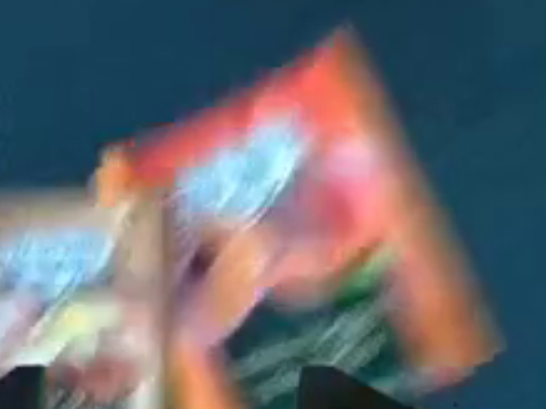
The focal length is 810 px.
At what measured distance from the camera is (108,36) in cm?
20.4

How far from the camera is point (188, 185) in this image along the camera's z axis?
195 mm

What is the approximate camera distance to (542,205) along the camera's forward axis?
7.04 inches

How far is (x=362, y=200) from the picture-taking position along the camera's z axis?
0.185 meters

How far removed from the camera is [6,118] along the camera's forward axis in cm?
20.8

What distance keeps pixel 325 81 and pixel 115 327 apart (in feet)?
0.249

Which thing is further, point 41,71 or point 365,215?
point 41,71

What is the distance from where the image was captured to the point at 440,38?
0.187m

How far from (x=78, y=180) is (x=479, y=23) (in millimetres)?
98

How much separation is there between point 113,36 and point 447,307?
4.05 inches

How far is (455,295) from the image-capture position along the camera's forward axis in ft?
0.589

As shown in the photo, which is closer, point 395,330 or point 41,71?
point 395,330

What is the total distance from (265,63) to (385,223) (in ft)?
0.152

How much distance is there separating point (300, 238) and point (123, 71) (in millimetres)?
62

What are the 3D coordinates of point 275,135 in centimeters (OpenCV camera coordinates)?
(0.0, -1.6, 19.2)

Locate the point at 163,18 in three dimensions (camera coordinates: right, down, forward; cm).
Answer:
(-2.8, -4.6, 20.1)

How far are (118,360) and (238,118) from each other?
6.5 cm

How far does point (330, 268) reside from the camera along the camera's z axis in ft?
0.607

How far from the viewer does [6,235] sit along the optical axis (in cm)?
20.3

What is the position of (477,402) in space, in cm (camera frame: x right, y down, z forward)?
(4.1, 4.1, 17.7)
